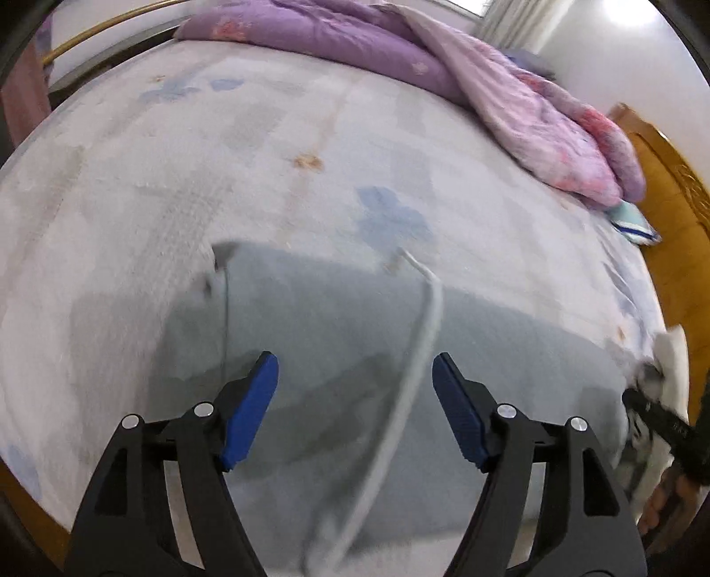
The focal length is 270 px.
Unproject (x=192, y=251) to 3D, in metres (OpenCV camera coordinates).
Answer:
(-0.133, -0.028, 0.194)

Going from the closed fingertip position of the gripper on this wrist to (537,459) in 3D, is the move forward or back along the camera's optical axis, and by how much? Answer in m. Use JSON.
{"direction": "back", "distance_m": 0.072}

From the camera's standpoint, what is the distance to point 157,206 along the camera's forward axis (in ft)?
0.653

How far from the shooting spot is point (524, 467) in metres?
0.048

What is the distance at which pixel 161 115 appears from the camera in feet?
0.811

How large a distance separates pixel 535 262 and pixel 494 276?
0.115m

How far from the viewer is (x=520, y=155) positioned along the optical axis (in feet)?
1.649

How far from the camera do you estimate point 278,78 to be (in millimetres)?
361

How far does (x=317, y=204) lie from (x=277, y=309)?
12.9cm

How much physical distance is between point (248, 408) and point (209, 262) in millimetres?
151

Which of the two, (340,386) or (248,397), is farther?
(340,386)

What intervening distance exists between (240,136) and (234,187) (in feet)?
0.300

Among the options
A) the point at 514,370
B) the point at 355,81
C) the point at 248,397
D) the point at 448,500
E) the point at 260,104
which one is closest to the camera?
the point at 248,397

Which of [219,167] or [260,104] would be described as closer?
[219,167]

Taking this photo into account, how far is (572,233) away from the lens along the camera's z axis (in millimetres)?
454

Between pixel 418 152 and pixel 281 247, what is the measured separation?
0.266m

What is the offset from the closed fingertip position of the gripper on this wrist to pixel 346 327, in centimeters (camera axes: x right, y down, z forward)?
(-0.5, -0.8, 4.2)

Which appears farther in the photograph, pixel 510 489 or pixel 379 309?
pixel 379 309

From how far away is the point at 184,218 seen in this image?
0.204 meters

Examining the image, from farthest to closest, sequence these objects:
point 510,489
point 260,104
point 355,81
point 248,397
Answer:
1. point 355,81
2. point 260,104
3. point 248,397
4. point 510,489

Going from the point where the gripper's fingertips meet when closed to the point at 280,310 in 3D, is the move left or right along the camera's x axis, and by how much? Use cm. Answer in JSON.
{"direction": "left", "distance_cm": 4.6}

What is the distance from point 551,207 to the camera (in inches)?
18.44

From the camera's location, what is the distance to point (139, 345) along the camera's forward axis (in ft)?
0.489

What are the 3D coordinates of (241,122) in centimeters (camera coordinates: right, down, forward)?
(-14.4, -20.9, 28.1)

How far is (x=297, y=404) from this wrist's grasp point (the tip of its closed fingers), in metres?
0.048

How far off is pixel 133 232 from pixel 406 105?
499 mm

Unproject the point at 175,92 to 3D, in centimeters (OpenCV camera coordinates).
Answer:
(-28.2, -30.6, 27.5)
